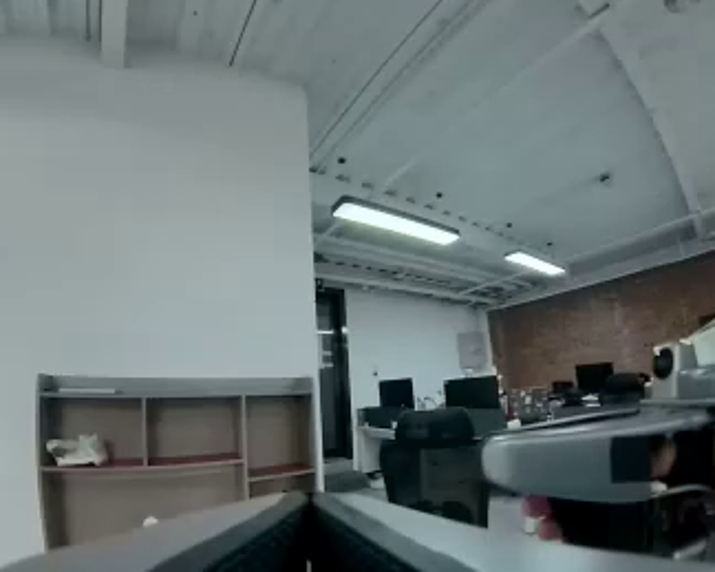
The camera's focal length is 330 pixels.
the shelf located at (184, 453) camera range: 930mm
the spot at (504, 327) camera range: 5514mm
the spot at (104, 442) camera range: 799mm
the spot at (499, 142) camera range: 2384mm
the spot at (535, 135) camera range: 2299mm
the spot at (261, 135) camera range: 1507mm
